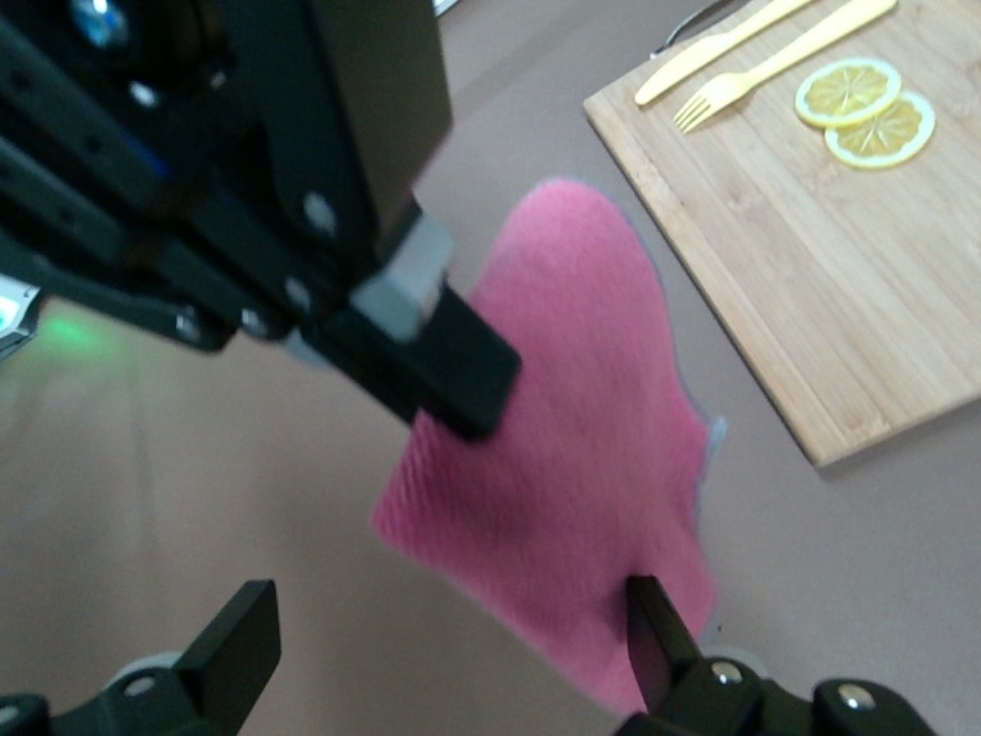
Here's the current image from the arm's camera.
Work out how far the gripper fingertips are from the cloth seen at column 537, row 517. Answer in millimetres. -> 39
